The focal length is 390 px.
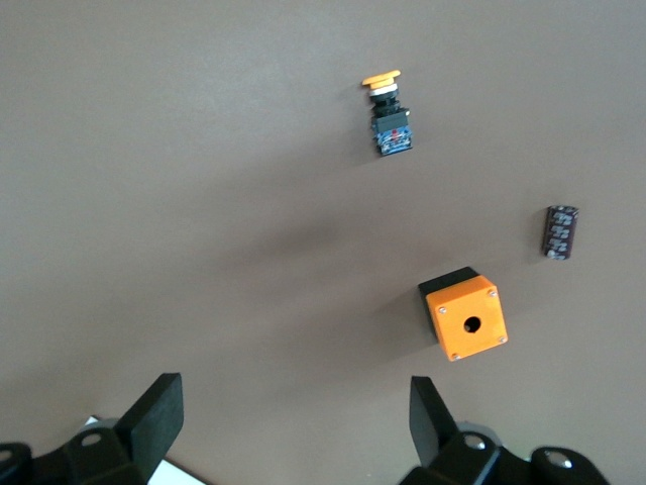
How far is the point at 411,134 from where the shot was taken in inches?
16.06

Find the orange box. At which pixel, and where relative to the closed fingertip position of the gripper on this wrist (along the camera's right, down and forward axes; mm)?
(465,318), offset (170, 25, 278)

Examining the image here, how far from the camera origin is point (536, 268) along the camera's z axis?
0.50m

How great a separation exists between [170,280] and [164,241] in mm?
47

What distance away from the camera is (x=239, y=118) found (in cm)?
41.0

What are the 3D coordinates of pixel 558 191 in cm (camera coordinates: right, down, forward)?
(28.4, -6.4, 47.2)

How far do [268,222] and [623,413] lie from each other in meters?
0.61

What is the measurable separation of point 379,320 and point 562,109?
328 millimetres

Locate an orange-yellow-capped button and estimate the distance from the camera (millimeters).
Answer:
[388, 116], 398 millimeters

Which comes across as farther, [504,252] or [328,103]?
[504,252]

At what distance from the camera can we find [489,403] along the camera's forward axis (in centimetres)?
56.5

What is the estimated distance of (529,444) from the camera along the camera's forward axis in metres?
0.60

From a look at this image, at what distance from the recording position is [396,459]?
0.58 metres

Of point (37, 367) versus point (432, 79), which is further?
point (37, 367)

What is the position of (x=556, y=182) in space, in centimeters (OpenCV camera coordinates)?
(27.9, -7.4, 46.8)

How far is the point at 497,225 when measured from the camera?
478 millimetres

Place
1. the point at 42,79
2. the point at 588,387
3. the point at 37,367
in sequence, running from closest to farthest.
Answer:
the point at 42,79 → the point at 37,367 → the point at 588,387

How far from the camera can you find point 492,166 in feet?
1.49

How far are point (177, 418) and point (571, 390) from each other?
0.62 metres
